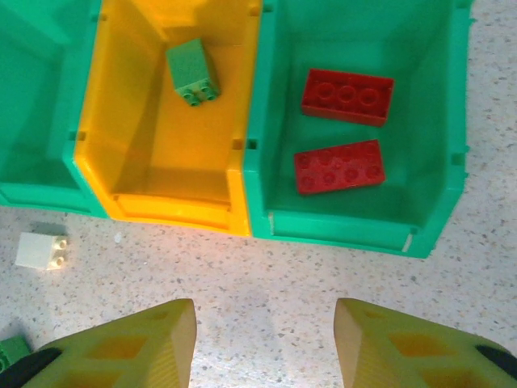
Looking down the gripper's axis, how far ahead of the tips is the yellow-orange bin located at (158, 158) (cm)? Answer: 20.4 cm
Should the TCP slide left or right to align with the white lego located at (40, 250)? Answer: Left
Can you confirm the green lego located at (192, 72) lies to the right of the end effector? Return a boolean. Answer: False
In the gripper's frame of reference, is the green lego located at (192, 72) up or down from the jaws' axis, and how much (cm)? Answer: Up by 5.0 cm
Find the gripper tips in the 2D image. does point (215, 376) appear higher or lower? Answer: Lower
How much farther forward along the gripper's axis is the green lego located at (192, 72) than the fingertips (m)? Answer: 0.205 m
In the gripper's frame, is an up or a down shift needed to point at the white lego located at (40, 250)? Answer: Down
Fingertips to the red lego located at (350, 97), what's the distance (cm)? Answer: 19.5 cm
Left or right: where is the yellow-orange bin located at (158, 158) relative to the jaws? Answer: Left
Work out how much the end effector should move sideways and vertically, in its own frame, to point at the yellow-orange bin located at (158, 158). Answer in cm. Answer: Left by 9.4 cm, down by 2.3 cm
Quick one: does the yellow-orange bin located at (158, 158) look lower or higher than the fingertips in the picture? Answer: Higher
